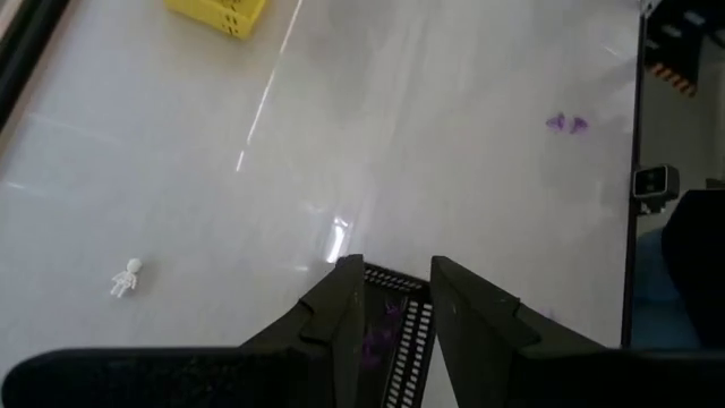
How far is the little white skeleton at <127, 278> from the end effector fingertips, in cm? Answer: About 30.9 centimetres.
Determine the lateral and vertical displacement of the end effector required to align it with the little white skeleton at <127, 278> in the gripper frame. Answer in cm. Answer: 22.2 centimetres left, 11.3 centimetres down.
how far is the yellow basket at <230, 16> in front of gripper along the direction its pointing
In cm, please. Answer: About 29.5 centimetres.
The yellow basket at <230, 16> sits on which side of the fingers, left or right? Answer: Left.
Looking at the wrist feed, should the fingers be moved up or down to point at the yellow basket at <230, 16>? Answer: Up.
